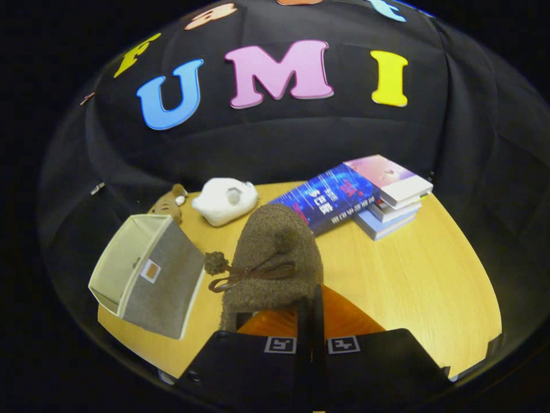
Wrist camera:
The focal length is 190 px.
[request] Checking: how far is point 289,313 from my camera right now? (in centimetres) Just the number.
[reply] 10.0
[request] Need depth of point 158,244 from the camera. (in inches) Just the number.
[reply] 11.3
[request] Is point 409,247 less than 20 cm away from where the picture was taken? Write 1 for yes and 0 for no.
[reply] 0
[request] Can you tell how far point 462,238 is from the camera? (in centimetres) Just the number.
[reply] 29.4
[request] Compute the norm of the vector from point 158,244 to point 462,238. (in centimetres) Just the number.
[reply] 68.6
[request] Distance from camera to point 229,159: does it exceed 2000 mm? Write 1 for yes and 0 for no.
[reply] 0
